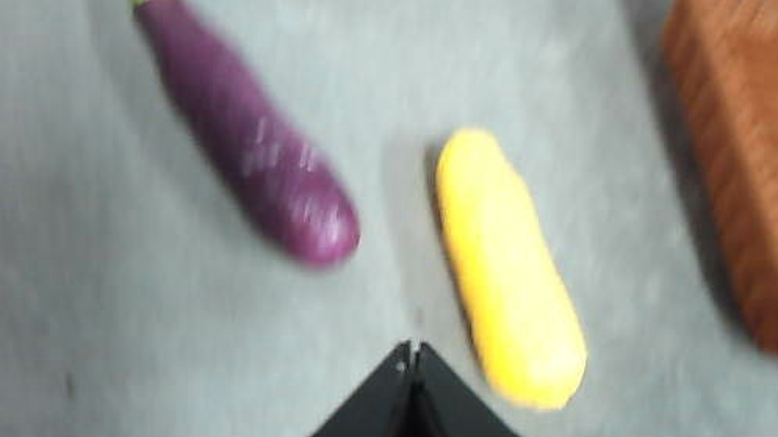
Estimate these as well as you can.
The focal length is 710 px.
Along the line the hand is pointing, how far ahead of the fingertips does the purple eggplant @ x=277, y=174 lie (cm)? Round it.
16

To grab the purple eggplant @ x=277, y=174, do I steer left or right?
left

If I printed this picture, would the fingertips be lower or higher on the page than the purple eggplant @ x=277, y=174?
lower

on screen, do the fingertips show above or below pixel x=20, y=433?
above

